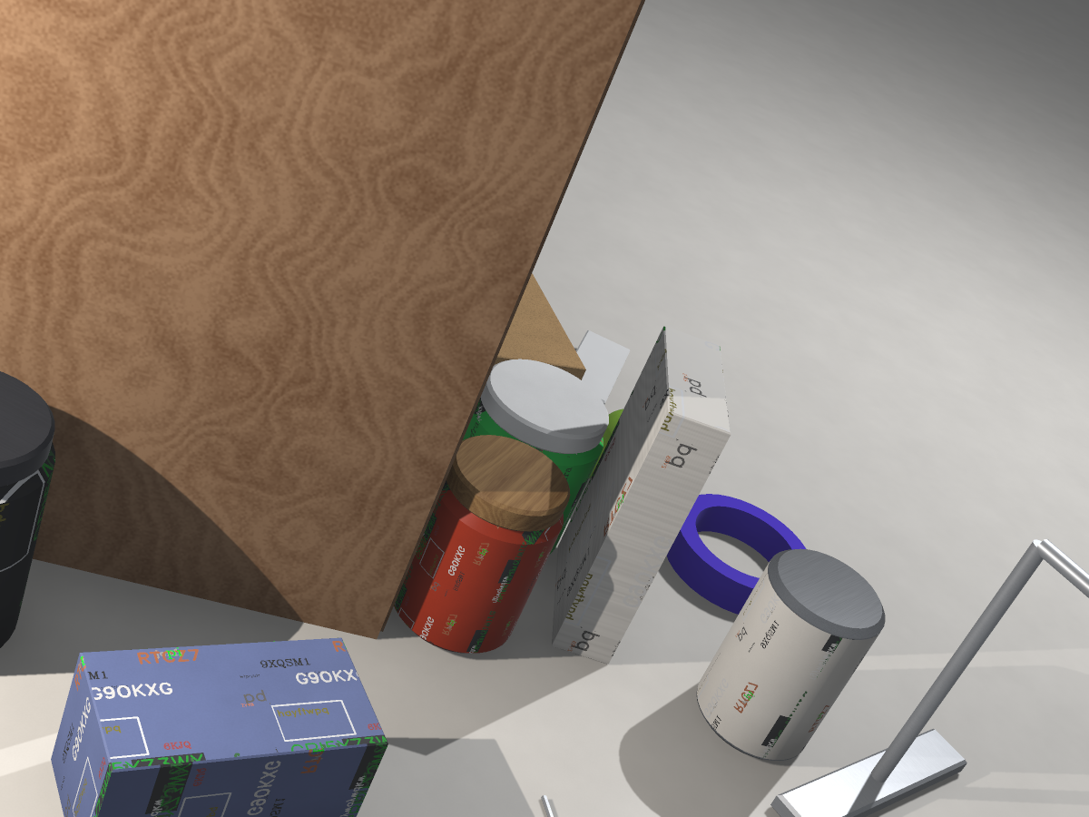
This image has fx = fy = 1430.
How far into the scene is the can located at <789, 654>, counting from the camera? Reply in plain English.
As far as I can tell, the can located at <789, 654> is 80.6 cm from the camera.
Estimate how far from the lens the box located at <640, 494> is. Reply in plain English.
The box located at <640, 494> has a depth from the camera of 80.3 cm.
distance camera the jar located at <484, 545>
Reply in plain English.
The camera's distance to the jar located at <484, 545> comes out to 78.0 cm.
Is pixel <410, 310> nearer the camera than pixel <863, 666> is?
yes
